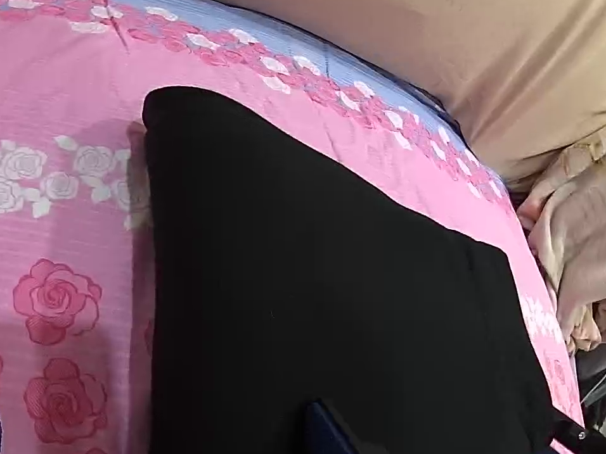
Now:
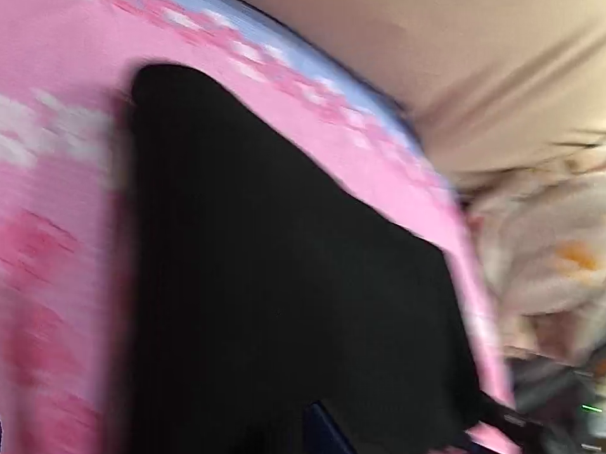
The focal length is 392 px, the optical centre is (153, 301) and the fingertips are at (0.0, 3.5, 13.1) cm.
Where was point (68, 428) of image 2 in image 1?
out of view
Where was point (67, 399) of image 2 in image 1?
out of view
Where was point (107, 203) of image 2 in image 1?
[128, 244]
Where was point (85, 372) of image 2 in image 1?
[110, 425]
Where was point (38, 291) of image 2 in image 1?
[58, 343]
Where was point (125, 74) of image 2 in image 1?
[140, 105]
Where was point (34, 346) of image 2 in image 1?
[57, 402]
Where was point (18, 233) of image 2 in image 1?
[37, 284]
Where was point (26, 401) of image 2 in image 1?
out of view
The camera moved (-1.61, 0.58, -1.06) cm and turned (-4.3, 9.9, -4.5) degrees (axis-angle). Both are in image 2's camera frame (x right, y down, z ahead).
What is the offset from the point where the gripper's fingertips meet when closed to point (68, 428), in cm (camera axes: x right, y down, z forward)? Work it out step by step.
Same point in image 1: out of view, so can't triangulate
Depth by eye ≈ 13.6 cm
Right of the camera ≈ -3.1 cm
Down from the camera ≈ 4.6 cm
From the fingertips = (right, down, depth) − fingertips = (-3.1, 4.6, 13.6) − (0.0, 3.5, 13.1) = (-3.1, 1.1, 0.5) cm
Is that point where the fingertips would close? maybe
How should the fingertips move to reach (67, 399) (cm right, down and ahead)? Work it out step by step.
Same point in image 1: out of view, so can't triangulate
Depth by eye ≈ 14.0 cm
Right of the camera ≈ -3.2 cm
Down from the camera ≈ 3.6 cm
From the fingertips = (right, down, depth) − fingertips = (-3.2, 3.6, 14.0) − (0.0, 3.5, 13.1) = (-3.2, 0.1, 0.9) cm
Is that point where the fingertips would close? maybe
